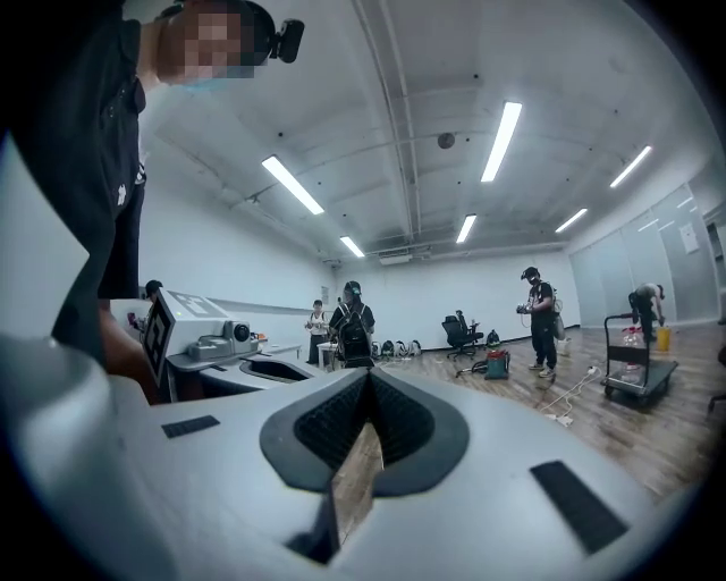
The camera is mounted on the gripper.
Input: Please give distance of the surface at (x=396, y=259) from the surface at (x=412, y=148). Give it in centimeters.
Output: 330.8 cm.
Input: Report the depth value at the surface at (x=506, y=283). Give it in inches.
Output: 175.7 in.
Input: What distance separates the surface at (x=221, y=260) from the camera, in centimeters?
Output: 230.9 cm.
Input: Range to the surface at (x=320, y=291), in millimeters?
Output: 5229 mm.
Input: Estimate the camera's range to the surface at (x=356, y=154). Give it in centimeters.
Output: 225.4 cm.
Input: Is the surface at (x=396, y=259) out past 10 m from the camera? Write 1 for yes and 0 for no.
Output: 0
